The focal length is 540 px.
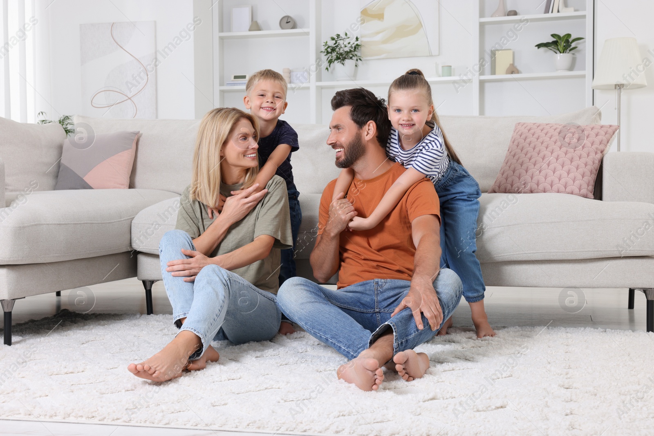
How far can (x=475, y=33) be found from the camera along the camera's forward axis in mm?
4191

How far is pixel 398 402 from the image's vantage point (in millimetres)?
1081

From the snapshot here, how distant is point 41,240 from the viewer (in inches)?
63.9

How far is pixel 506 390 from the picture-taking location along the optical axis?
3.76 feet

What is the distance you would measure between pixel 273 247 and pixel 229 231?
0.14 metres

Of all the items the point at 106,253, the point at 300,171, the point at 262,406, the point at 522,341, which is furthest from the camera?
the point at 300,171

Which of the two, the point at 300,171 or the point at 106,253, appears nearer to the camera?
the point at 106,253

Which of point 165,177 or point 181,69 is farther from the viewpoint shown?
point 181,69

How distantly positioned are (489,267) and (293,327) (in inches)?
26.4

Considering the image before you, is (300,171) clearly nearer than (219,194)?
No

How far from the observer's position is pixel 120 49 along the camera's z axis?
4.48 metres

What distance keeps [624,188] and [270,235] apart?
4.58 feet

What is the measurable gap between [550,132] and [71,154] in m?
2.12

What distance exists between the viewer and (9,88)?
410 centimetres

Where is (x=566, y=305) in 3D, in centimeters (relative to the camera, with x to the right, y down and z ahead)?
(105, 39, 240)

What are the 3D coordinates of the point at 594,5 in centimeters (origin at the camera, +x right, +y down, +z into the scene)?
(194, -154, 393)

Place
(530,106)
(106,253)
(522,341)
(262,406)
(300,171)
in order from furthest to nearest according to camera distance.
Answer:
(530,106) → (300,171) → (106,253) → (522,341) → (262,406)

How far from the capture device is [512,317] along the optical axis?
2.07 metres

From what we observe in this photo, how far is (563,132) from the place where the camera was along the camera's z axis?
85.8 inches

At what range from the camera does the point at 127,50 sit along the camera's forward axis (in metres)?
4.47

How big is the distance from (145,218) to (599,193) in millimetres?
1740

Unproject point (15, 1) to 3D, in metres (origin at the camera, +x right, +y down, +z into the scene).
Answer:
(-2.44, -1.69, 4.25)

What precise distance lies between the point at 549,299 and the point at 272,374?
5.70ft
